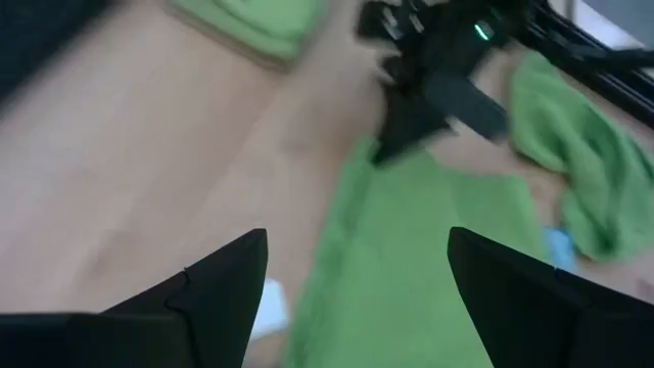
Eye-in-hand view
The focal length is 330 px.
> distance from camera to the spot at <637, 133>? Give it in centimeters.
48.0cm
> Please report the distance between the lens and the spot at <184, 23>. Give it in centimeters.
31.1cm
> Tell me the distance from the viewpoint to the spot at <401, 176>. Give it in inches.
12.5in
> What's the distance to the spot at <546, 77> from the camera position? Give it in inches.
16.6in
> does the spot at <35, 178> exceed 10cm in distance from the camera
yes
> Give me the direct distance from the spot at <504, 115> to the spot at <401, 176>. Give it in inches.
4.6in
